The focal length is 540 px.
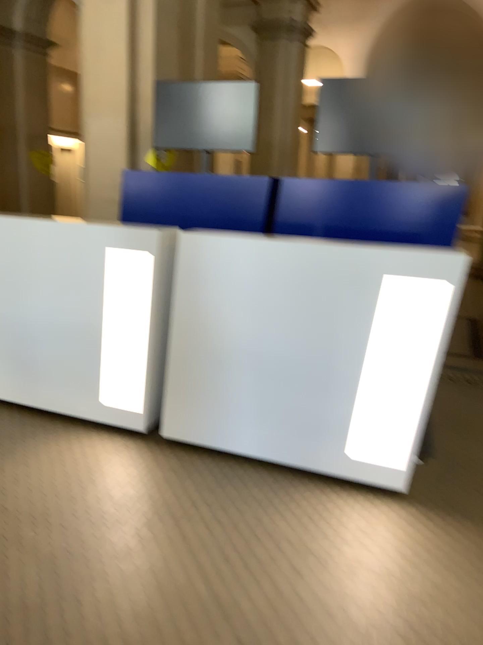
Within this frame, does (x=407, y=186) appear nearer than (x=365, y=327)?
No

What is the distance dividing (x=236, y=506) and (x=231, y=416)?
1.58 ft

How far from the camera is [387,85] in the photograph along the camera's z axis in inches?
151

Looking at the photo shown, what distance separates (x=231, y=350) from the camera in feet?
8.69

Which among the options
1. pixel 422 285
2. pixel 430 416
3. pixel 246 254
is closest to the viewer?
pixel 422 285

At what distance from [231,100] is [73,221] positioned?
2049 mm

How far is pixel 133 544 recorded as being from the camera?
7.01ft

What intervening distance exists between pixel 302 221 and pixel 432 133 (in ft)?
3.58

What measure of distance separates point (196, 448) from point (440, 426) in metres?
1.59

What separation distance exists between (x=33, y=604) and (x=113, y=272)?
1570 millimetres

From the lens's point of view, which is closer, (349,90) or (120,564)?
(120,564)

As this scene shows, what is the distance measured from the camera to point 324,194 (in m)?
3.91

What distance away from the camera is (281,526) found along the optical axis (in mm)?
2299

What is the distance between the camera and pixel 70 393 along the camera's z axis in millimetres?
3121

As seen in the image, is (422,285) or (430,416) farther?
(430,416)

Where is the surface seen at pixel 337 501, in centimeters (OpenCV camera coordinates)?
(44, 84, 251)

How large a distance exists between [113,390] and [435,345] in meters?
1.74

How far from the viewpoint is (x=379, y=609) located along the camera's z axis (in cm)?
186

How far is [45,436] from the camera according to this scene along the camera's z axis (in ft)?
9.82

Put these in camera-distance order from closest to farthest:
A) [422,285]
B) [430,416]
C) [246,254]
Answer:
[422,285], [246,254], [430,416]

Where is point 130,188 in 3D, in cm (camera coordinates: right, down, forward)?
(-94, -110, 450)

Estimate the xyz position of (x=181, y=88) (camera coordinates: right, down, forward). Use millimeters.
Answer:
(-510, -1927, 4453)

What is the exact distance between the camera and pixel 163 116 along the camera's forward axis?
452 centimetres
